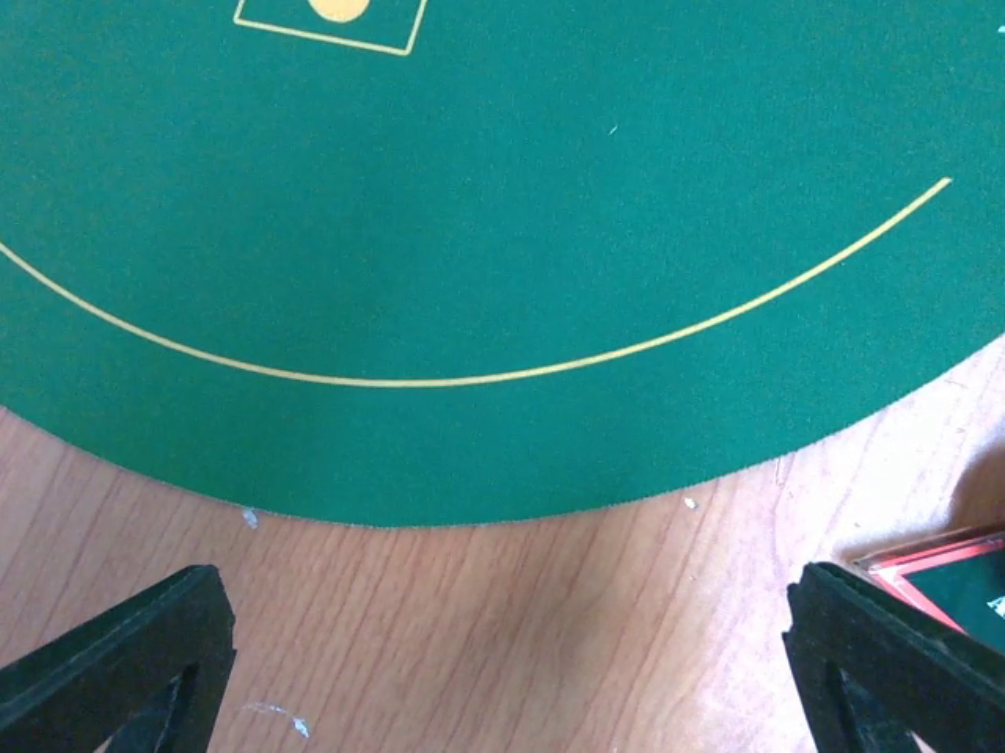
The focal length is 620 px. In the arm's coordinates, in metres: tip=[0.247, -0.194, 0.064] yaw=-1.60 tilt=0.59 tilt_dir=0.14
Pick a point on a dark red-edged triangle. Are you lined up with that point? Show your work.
Dark red-edged triangle: pixel (942, 570)
Where the gripper would land: (532, 554)
Offset right in the picture: about 0.092 m
Offset up in the picture: about -0.002 m
Picture right, in the arm's axes = (cos(yaw), sin(yaw)) = (cos(-1.60), sin(-1.60)) = (-0.029, -1.000)
Picture up, in the arm's axes = (-sin(yaw), cos(yaw)) = (1.000, -0.029)
Move = offset right * picture right + offset up * picture up = 0.092 * (-0.029, -1.000) + (-0.002) * (1.000, -0.029) = (-0.005, -0.092) m
New position = tip + move = (0.247, -0.194) + (-0.005, -0.092) = (0.242, -0.286) m
Length of the move = sqrt((-0.005)^2 + (-0.092)^2) = 0.092 m
Lined up (within 0.02 m)? 0.092 >= 0.02, so no
